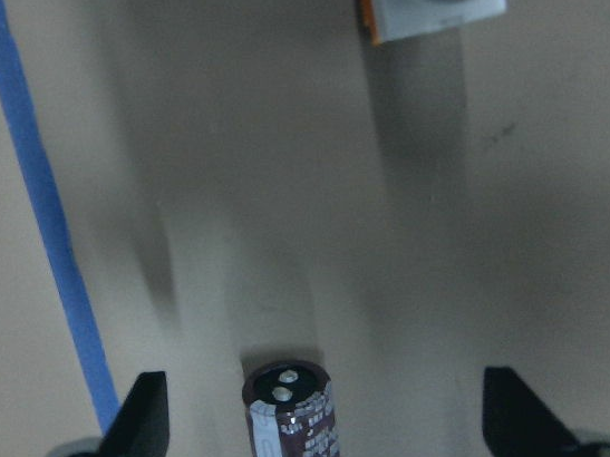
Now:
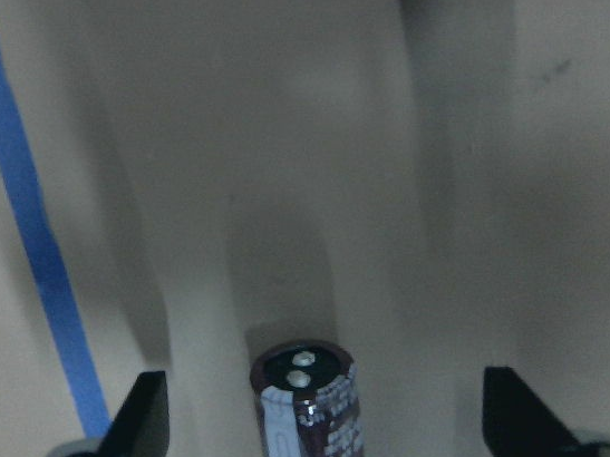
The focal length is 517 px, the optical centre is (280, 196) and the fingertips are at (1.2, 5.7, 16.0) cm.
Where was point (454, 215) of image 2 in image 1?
[418, 252]
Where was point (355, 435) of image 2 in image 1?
[330, 442]
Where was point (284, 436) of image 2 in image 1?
[269, 442]
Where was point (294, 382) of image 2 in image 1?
[278, 397]
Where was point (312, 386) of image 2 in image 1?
[293, 400]
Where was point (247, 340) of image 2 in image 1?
[241, 359]
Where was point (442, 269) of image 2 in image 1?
[412, 298]
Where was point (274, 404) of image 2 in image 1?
[261, 415]
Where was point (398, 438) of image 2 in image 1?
[371, 446]
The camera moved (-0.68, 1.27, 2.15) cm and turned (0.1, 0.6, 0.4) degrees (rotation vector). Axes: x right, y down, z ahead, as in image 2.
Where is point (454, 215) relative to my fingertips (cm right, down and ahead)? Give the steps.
In image 1: (418, 252)
Lens distortion: small
Corrected for the turn = (418, 252) rotated by (-0.1, -0.6, -0.4) degrees = (413, 252)
Parallax in x = 413 - 454 = -41 px
Pixels from centre = 413 - 280 = 133 px
Depth = (focal length * move right - pixels from centre * move ahead) / parallax = (517 * (-0.68) - 133 * 2.15) / (-41) = (-351.56 - 285.95) / (-41) = -637.51 / (-41) = 15.5 cm
Right of the camera = (x - centre x) * depth / focal length = (454 - 280) * 15.5 / 517 = 5.2 cm
Down from the camera = (y - centre y) * depth / focal length = (215 - 196) * 15.5 / 517 = 0.6 cm
Offset = (right, down, depth) - fingertips = (5.2, 0.6, 15.5) - (1.2, 5.7, 16.0) = (4.0, -5.1, -0.5) cm
Between the fingers? no
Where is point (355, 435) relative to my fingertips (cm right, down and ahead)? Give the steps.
In image 1: (330, 442)
Lens distortion: small
Corrected for the turn = (330, 442) rotated by (-0.1, -0.6, -0.4) degrees = (326, 443)
Parallax in x = 326 - 355 = -29 px
Pixels from centre = 326 - 280 = 46 px
Depth = (focal length * move right - pixels from centre * move ahead) / parallax = (517 * (-0.68) - 46 * 2.15) / (-29) = (-351.56 - 98.9) / (-29) = -450.46 / (-29) = 15.5 cm
Right of the camera = (x - centre x) * depth / focal length = (355 - 280) * 15.5 / 517 = 2.2 cm
Down from the camera = (y - centre y) * depth / focal length = (435 - 196) * 15.5 / 517 = 7.2 cm
Offset = (right, down, depth) - fingertips = (2.2, 7.2, 15.5) - (1.2, 5.7, 16.0) = (1.0, 1.5, -0.5) cm
Between the fingers? maybe
